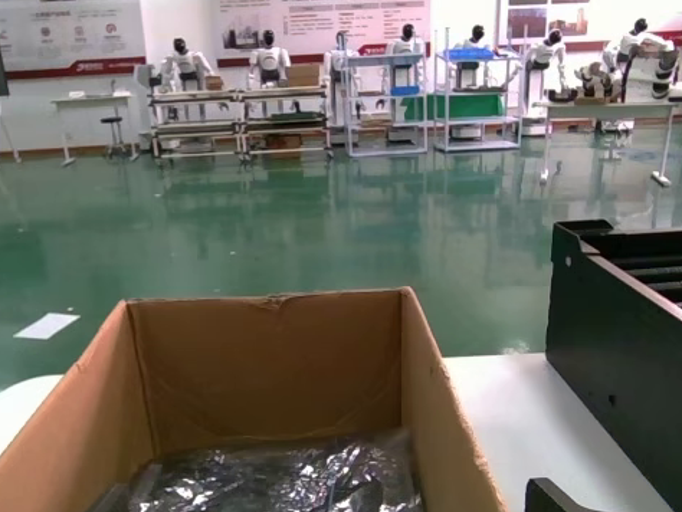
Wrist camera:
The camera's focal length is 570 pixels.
From where this photo was taken, how far away is point 576,22? (Unit: mm) Number only. -> 6729
From this vantage point, how far off is point 466,335? (Unit: mm) Number only. -> 2450
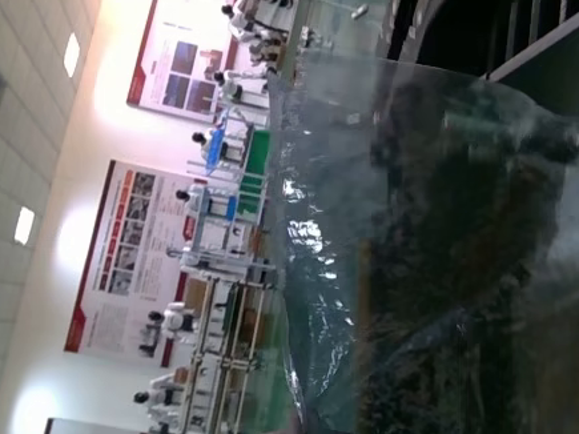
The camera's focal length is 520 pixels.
From where this photo was taken, how far away is point 244,360? (Unit: mm) Number only. -> 6324
From this vantage point, how far off is point 61,135? (Unit: mm) Number only. -> 7792
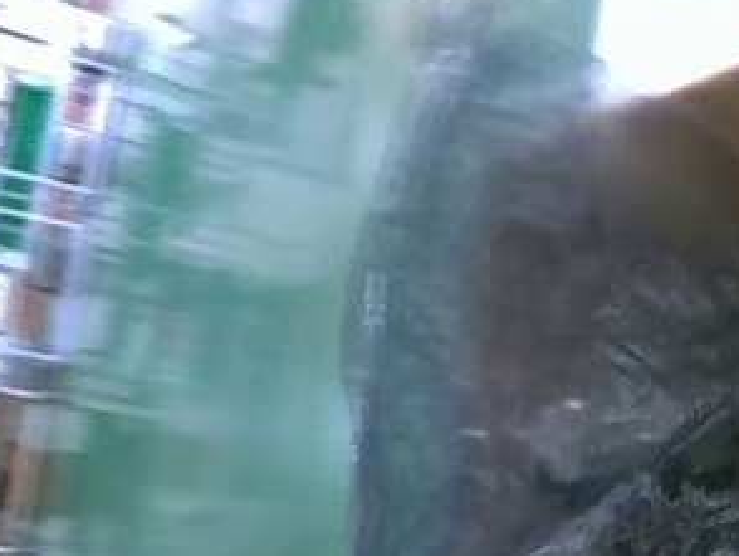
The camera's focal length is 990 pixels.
From where this photo was taken, how far away is point 491,31? (Unit: mm) Number only. -> 306
From this vantage point, how far off is point 730,489? (Unit: mm) Number only. -> 309
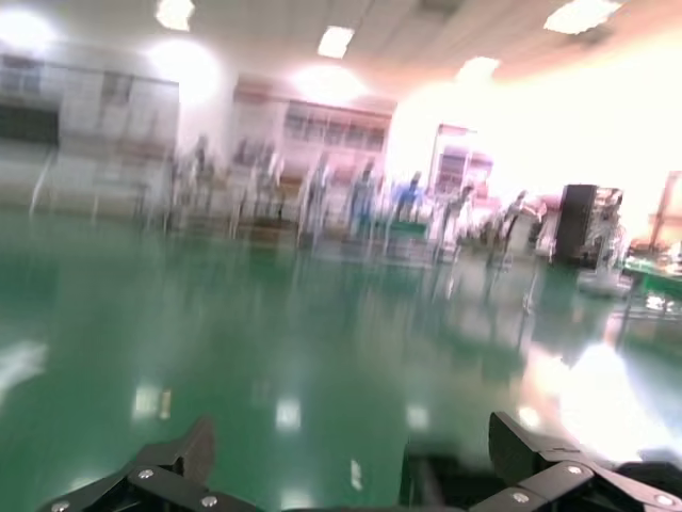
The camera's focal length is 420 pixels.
From where this photo was taken, how far away is point 537,238? (Unit: mm) Number only. -> 4446
From this vantage point, how far off is point 99,32? (Unit: mm) Number only. -> 6456
